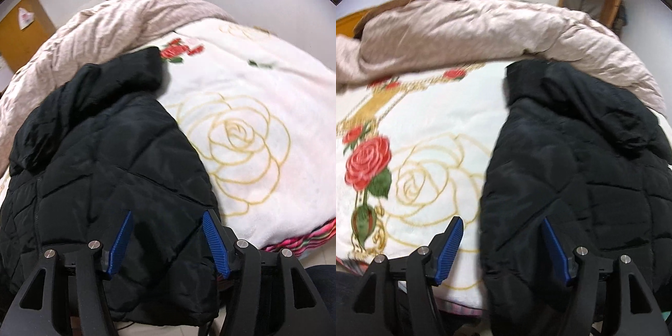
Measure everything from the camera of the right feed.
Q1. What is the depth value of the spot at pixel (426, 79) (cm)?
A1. Roughly 32.4cm.

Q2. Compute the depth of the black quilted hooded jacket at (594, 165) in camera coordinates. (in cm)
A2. Roughly 19.2cm.

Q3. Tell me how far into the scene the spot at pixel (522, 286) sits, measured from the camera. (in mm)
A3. Roughly 88mm.

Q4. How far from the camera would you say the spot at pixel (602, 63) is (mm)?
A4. Roughly 460mm.

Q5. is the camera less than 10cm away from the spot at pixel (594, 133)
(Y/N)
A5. N.

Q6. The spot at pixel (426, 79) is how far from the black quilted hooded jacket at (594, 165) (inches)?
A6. Roughly 16.2in.

